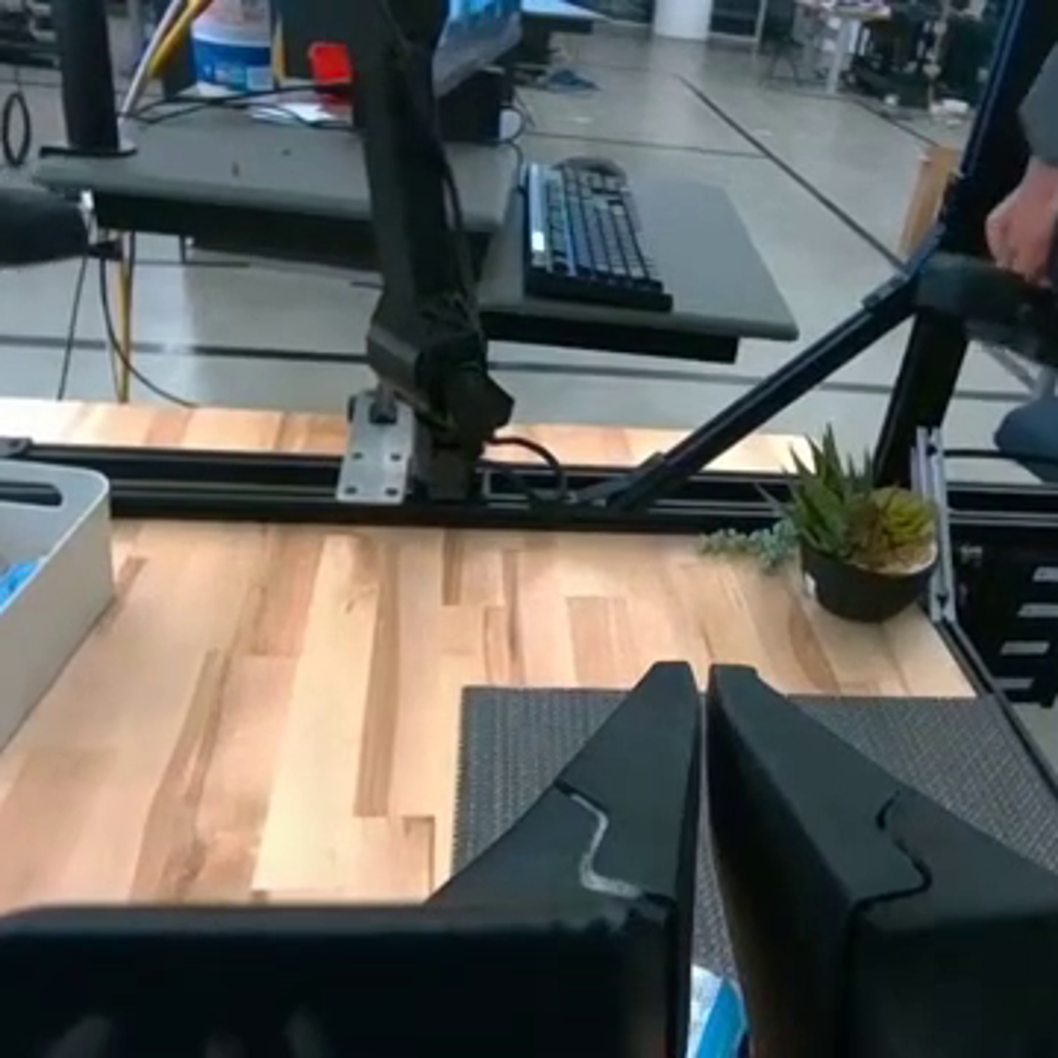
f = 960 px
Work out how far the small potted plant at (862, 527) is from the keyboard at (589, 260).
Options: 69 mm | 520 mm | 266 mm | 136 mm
520 mm
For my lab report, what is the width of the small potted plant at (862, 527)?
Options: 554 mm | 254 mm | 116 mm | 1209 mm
116 mm
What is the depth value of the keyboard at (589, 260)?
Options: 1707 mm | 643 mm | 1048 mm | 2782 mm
1048 mm
